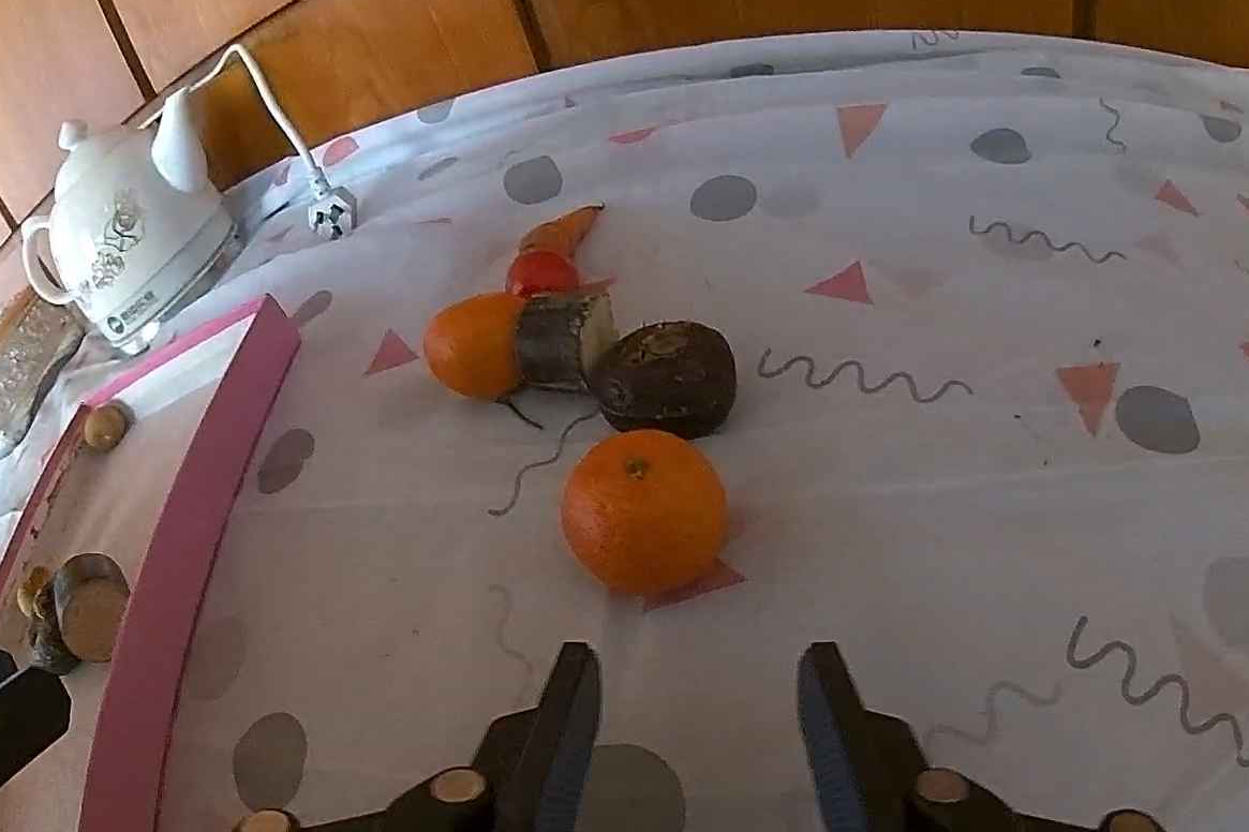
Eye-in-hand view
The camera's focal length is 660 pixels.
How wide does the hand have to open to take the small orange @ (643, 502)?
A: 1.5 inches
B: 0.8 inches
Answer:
A
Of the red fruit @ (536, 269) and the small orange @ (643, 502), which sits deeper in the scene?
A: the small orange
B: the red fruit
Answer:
B
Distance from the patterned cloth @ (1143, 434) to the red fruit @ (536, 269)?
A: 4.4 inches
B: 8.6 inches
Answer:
B
